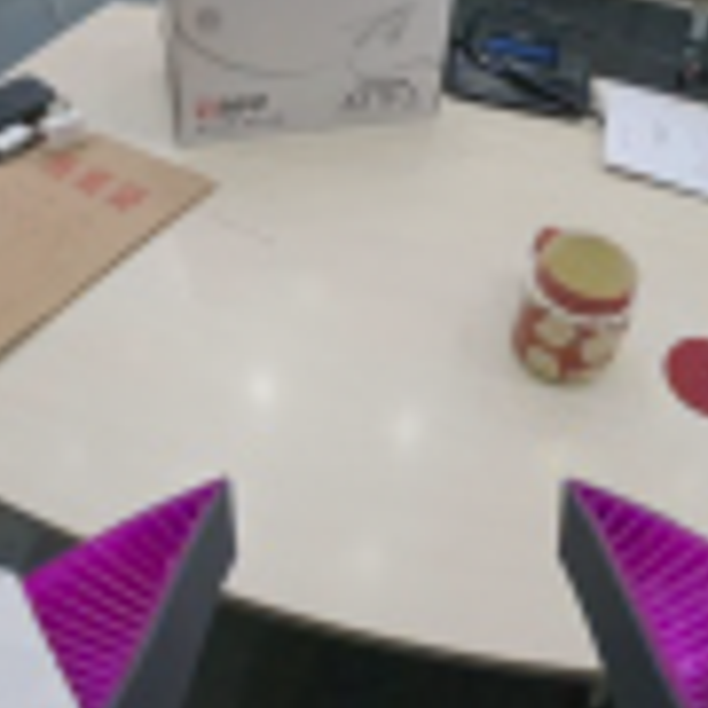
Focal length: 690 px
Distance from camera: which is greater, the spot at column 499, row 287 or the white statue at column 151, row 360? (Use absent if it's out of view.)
absent
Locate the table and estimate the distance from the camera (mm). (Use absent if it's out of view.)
column 310, row 381, 523 mm
